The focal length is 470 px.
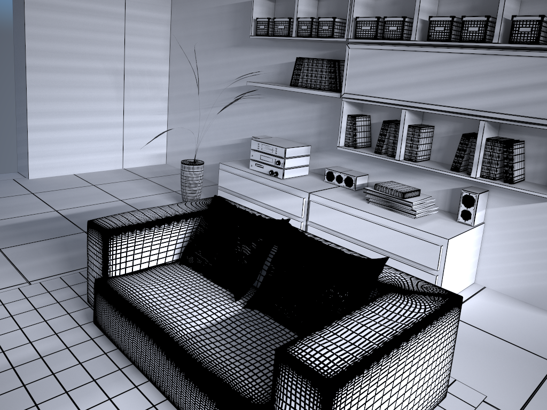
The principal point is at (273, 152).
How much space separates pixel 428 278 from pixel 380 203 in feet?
2.11

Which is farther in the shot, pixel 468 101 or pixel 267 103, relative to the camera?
pixel 267 103

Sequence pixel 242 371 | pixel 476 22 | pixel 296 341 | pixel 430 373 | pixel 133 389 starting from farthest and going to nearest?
pixel 476 22 > pixel 133 389 > pixel 430 373 > pixel 242 371 > pixel 296 341

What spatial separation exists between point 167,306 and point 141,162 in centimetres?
397

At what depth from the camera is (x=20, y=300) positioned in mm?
2657

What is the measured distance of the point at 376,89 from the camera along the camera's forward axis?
3.44m

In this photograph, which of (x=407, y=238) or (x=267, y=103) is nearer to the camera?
(x=407, y=238)

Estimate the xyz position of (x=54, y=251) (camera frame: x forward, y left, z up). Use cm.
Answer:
(332, 154, -70)

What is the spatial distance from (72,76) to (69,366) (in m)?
3.68

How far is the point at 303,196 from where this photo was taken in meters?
3.70

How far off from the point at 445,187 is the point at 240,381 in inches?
91.0

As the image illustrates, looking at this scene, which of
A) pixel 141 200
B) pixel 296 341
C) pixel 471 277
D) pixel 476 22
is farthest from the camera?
pixel 141 200

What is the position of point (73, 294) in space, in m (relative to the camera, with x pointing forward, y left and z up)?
(2.76, 1.17, -0.83)

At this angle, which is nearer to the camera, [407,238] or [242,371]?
[242,371]

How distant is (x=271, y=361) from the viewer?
5.91 feet

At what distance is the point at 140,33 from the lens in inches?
219

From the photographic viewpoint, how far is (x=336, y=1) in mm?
3996

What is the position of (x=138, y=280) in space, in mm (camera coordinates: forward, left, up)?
(2368, 681, -644)

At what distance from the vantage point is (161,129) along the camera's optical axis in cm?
601

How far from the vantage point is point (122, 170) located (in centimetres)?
565

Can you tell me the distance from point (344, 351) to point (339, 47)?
2965mm

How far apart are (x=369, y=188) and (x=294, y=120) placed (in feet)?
4.01

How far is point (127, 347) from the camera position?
2.08 meters
